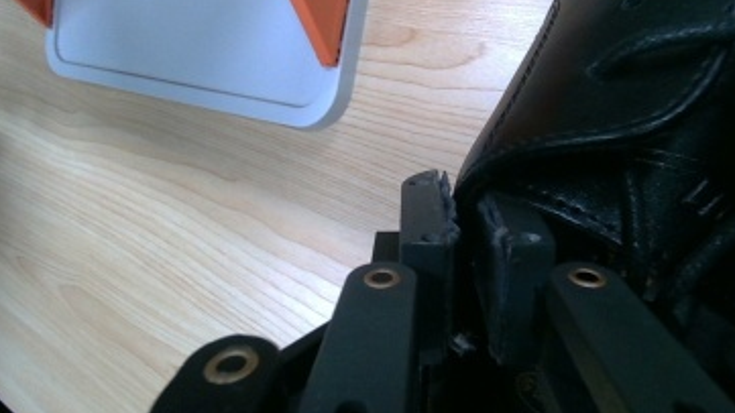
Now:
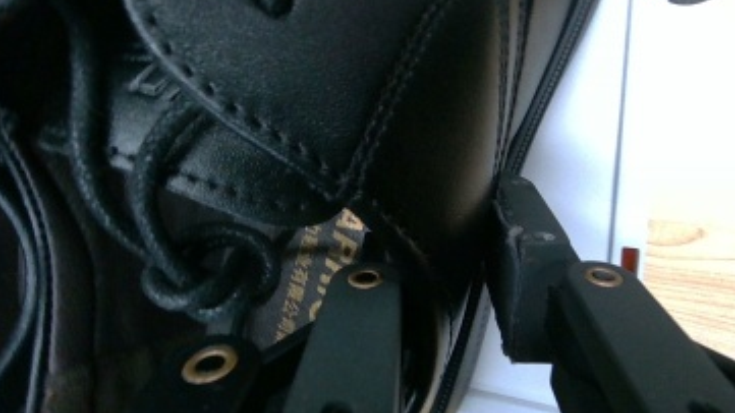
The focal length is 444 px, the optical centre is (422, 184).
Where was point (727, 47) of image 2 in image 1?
out of view
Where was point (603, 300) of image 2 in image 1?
on the gripper
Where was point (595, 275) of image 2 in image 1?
on the gripper
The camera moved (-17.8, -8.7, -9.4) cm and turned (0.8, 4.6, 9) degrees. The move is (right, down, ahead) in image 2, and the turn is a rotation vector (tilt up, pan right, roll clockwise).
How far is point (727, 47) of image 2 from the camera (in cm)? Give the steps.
Match in image 1: out of view, so can't triangulate
Depth ≈ 26.6 cm
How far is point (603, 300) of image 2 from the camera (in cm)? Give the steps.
Match in image 1: it moves with the camera, so can't triangulate
Depth ≈ 7.0 cm
